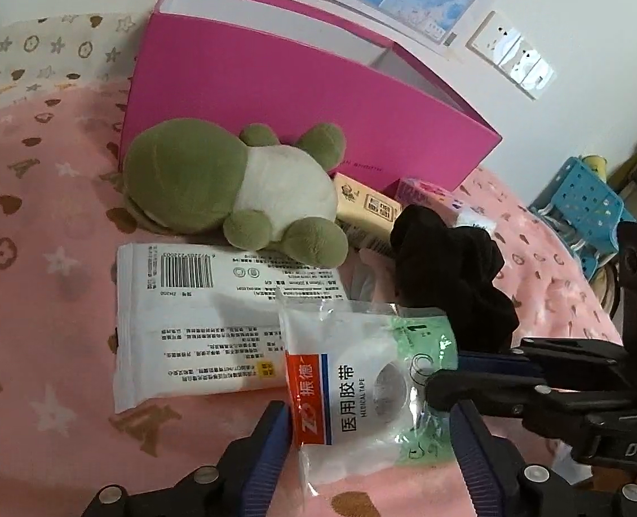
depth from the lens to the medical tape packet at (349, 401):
114 mm
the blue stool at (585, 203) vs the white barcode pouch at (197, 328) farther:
the blue stool
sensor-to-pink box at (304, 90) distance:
189 mm
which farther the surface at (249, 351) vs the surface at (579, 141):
the surface at (579, 141)
